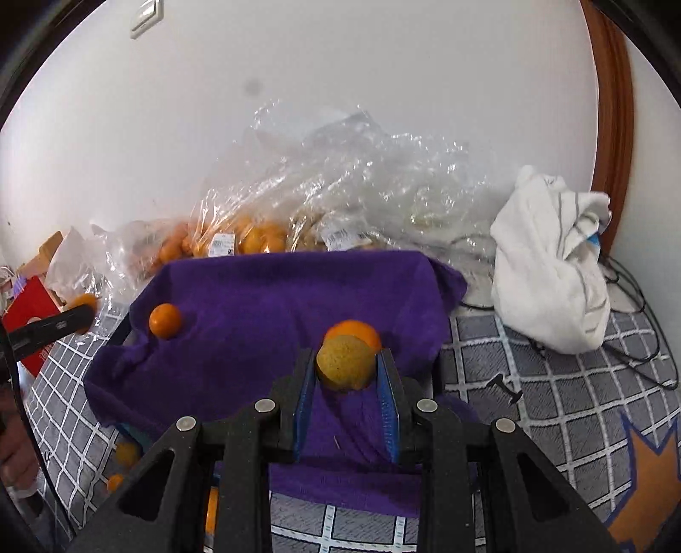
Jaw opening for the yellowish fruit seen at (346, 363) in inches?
1.0 inches

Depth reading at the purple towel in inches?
10.3 inches

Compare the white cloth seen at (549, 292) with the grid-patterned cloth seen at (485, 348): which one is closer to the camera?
the white cloth

